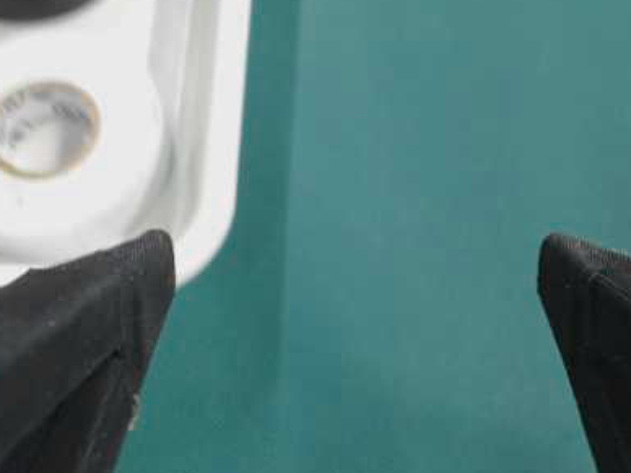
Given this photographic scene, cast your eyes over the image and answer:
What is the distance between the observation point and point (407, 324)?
31.6cm

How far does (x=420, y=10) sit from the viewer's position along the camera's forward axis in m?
0.37

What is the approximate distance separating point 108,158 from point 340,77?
0.286 feet

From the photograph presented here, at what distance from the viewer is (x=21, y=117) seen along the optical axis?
341 millimetres

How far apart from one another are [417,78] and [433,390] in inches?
4.40

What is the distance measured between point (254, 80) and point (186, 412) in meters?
0.12

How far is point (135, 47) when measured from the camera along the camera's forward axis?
36.3cm

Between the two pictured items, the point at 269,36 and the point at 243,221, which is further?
the point at 269,36

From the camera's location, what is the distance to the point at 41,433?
137mm

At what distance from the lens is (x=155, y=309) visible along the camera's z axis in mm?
157

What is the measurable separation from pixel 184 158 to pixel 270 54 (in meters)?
0.05

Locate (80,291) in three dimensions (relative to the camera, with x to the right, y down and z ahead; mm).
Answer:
(-29, 7, 129)

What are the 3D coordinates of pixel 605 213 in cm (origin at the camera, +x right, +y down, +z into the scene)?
(9.3, -0.7, 33.1)

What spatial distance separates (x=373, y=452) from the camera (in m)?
0.30

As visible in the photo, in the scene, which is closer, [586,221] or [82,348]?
[82,348]

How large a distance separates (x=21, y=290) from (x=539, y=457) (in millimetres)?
203

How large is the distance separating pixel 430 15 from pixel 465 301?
0.11m

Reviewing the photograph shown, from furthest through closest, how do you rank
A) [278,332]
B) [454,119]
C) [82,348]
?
1. [454,119]
2. [278,332]
3. [82,348]

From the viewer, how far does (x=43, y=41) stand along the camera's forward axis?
1.119ft

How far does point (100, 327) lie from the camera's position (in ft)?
0.44

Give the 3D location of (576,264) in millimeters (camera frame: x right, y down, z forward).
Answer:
(36, 4, 144)

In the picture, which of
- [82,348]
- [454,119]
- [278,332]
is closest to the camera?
[82,348]
